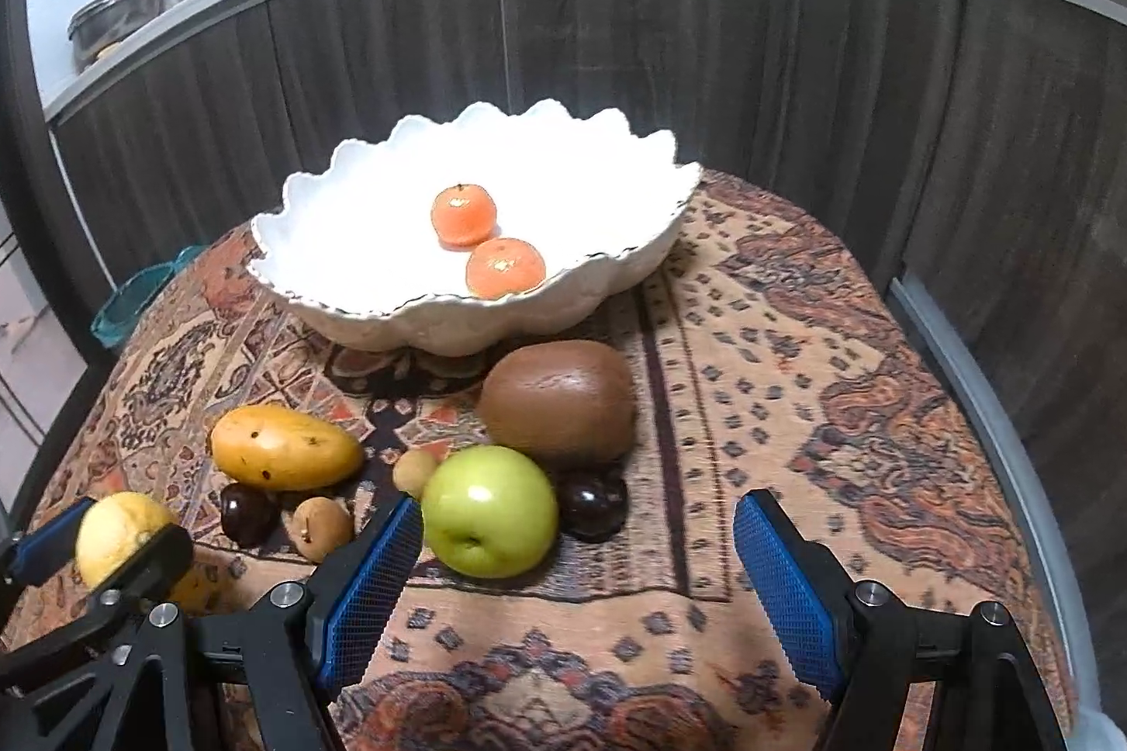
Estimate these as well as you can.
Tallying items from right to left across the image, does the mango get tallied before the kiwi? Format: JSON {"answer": "no"}
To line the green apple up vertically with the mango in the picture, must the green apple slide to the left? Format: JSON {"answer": "yes"}
